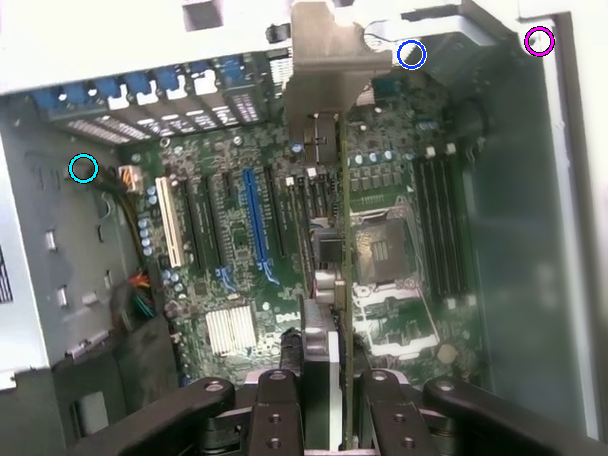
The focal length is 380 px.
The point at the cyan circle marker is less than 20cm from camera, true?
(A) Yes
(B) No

B

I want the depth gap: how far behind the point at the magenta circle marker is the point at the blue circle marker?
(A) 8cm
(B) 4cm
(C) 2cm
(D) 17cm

A

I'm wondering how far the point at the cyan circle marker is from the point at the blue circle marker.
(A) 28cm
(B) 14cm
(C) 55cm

A

